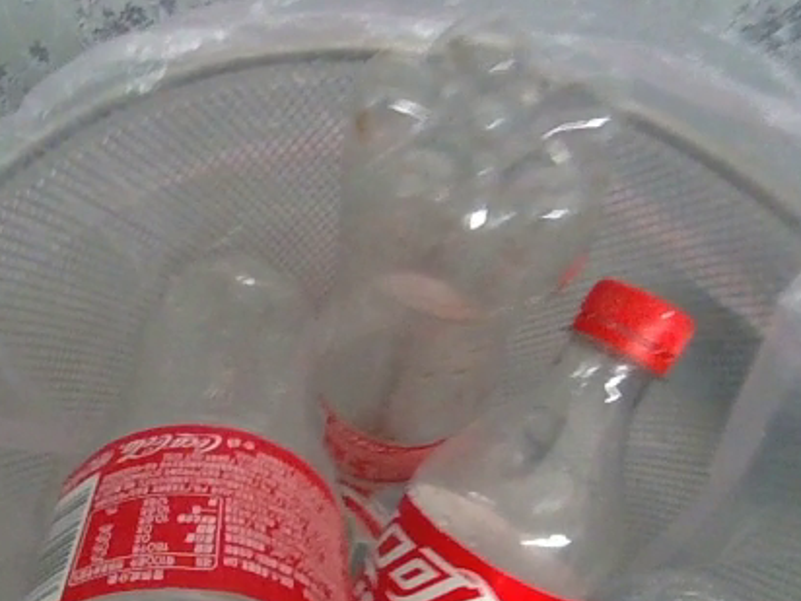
**Is it true or false that the red-capped bottle located at 502,537 lies on the side of the red cap located at 625,318 opposite the right?**
True

**To move the view from the red-capped bottle located at 502,537 over to the red cap located at 625,318, should the camera pan left or right?**
Right

**A horizontal line sweeps down the photo from the top edge. Which of the red cap located at 625,318 or the red-capped bottle located at 502,537 does it touch first?**
The red cap

**Suppose the image is mirrored so that its left and right trade places. Is the translucent frosted-plastic round bin located at 728,187 then on the left or right side?**
Left

